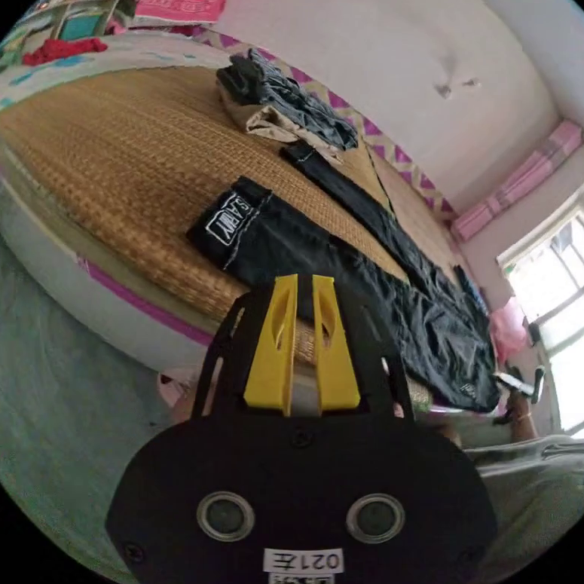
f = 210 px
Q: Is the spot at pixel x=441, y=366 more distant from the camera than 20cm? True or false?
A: true
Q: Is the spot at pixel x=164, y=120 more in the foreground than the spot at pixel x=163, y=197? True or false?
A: false
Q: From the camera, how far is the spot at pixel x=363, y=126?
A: 182.4cm
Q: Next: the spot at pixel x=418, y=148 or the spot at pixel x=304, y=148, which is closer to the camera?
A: the spot at pixel x=304, y=148
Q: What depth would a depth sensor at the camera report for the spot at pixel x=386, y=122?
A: 172.6cm
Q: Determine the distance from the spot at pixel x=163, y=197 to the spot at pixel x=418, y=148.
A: 276.6cm
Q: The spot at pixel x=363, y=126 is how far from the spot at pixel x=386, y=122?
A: 26.7cm
